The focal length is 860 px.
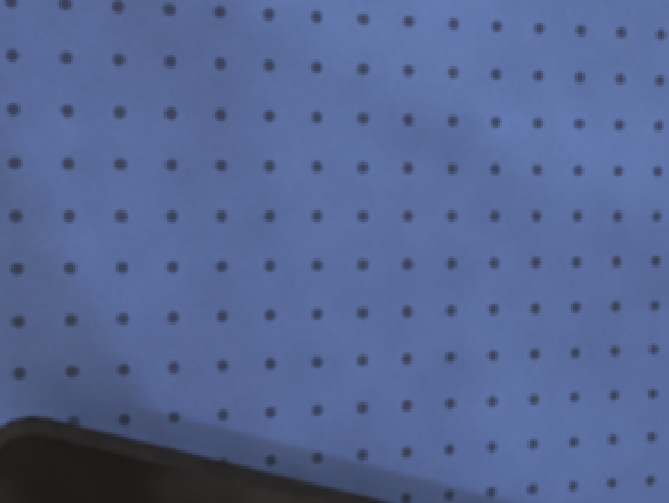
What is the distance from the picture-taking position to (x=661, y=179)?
0.19 metres

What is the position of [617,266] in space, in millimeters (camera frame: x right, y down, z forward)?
(58, 3, 189)

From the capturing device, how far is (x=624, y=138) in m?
0.19

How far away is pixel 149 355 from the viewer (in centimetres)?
15.5

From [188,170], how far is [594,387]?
97mm

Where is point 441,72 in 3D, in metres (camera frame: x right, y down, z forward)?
(0.020, -0.035, 0.175)

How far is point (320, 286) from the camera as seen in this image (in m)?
0.17

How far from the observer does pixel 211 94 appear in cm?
16.0

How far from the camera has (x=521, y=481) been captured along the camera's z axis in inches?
7.17

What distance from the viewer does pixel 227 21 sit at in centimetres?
16.1

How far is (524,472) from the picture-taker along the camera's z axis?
0.598 ft

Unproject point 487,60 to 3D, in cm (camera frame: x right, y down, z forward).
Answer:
(3.0, -3.8, 17.9)

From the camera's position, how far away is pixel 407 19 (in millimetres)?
173
